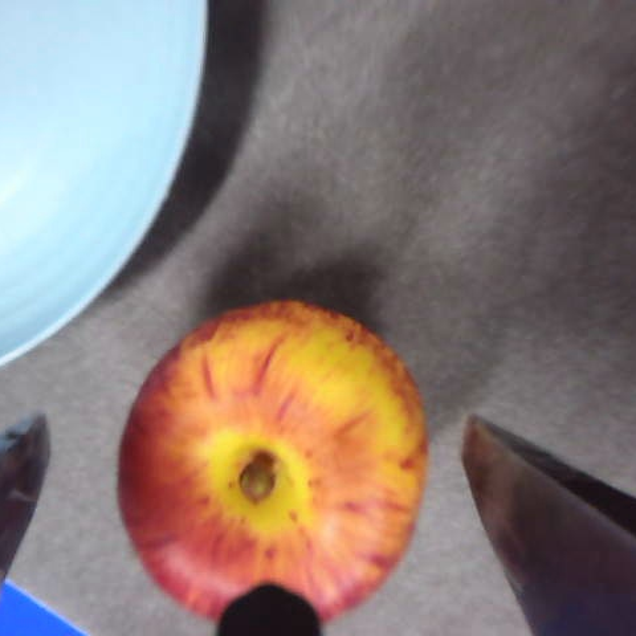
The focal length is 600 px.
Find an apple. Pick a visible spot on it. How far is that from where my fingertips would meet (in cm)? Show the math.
Where the fingertips would meet: at (259, 431), depth ≈ 13.4 cm
Apple: at (273, 447), depth ≈ 11.6 cm
Forward = object depth - fingertip depth = 11.6 - 13.4 = -1.8 cm
Right of the fingertips ≈ 0.3 cm
Down from the fingertips ≈ 0.0 cm
Straight-line distance = √(forward² + right² + down²) = √((-1.8)² + 0.3² + 0.0²) = 1.8 cm
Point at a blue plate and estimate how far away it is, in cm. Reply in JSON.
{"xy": [8, 135], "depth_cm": 16.9}
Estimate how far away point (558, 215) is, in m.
0.166
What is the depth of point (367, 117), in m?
0.164
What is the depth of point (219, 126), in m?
0.168
